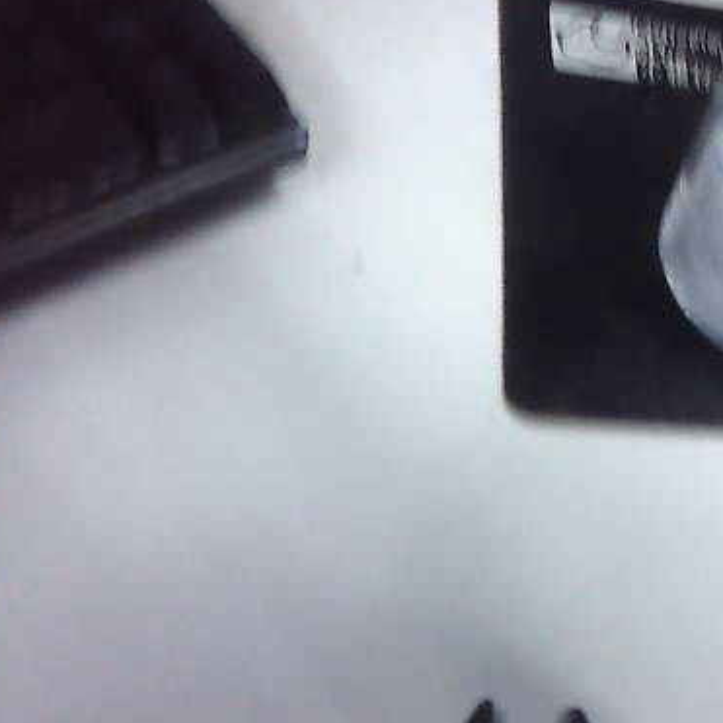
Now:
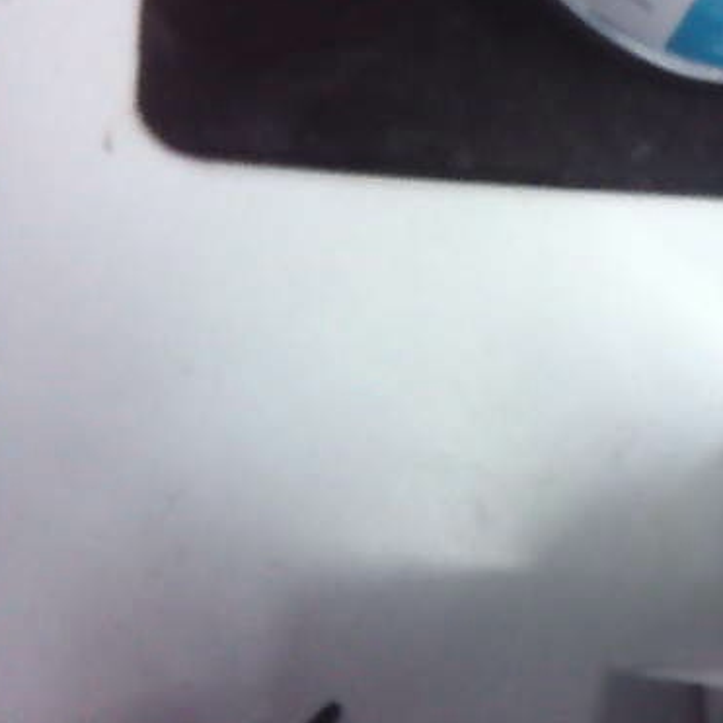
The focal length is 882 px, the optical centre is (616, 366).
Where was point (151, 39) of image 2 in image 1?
[506, 365]
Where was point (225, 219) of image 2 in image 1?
[542, 452]
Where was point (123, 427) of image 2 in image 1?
[500, 554]
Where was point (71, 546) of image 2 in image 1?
[479, 611]
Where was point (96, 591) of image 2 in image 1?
[491, 634]
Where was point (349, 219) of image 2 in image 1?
[601, 452]
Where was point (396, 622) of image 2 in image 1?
[633, 665]
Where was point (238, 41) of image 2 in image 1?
[546, 364]
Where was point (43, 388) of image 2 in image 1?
[465, 533]
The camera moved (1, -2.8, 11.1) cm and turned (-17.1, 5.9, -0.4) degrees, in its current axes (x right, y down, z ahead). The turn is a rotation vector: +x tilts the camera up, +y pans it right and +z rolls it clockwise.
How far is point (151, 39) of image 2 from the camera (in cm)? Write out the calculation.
Same point in image 1: (506, 365)
Lens distortion: small
With the camera's turn undone = (506, 365) rotated by (17.1, -5.9, 0.4) degrees = (405, 89)
Disparity in x = 405 - 151 = 254 px
Pixels from centre = 405 - 616 = -211 px
Depth = (focal length · move right - pixels from centre · move ahead) / disparity = (882 · 1 - (-211) · 11.1) / 254 = (882 - (-2342.1)) / 254 = 3224.1 / 254 = 12.7 cm
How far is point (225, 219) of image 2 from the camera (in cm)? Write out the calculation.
Same point in image 1: (542, 452)
Lens distortion: small
With the camera's turn undone = (542, 452) rotated by (17.1, -5.9, 0.4) degrees = (447, 184)
Disparity in x = 447 - 225 = 222 px
Pixels from centre = 447 - 616 = -169 px
Depth = (focal length · move right - pixels from centre · move ahead) / disparity = (882 · 1 - (-169) · 11.1) / 222 = (882 - (-1875.9)) / 222 = 2757.9 / 222 = 12.4 cm
